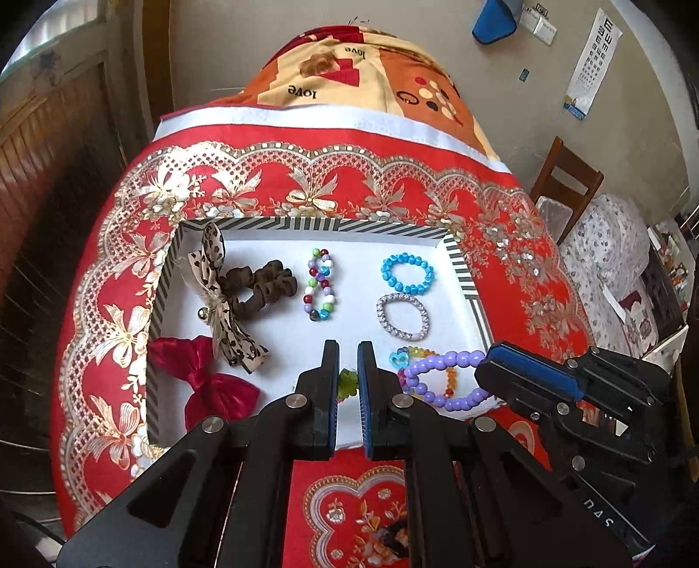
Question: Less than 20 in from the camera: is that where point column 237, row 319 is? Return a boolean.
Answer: True

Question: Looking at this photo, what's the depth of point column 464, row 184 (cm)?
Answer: Approximately 43.4 cm.

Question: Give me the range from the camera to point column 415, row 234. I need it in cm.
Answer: Approximately 32.9 cm.

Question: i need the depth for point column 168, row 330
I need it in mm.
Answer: Approximately 209 mm.

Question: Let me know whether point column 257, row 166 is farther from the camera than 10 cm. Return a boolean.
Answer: True

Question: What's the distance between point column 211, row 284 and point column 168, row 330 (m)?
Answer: Approximately 0.062 m.

